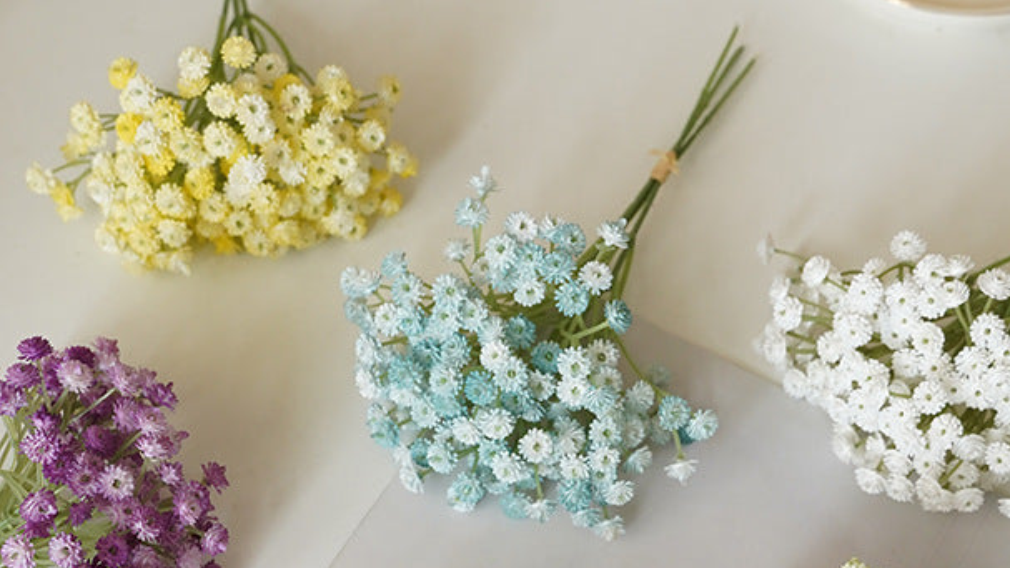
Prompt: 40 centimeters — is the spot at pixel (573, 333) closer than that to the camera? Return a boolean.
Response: false

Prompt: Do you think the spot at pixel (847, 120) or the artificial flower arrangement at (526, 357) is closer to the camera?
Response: artificial flower arrangement at (526, 357)

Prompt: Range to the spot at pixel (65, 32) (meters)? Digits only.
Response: 0.800

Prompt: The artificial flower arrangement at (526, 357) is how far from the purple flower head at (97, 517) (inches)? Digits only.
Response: 6.1

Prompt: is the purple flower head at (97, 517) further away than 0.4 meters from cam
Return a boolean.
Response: true

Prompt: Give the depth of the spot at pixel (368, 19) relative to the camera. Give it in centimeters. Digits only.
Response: 80.8

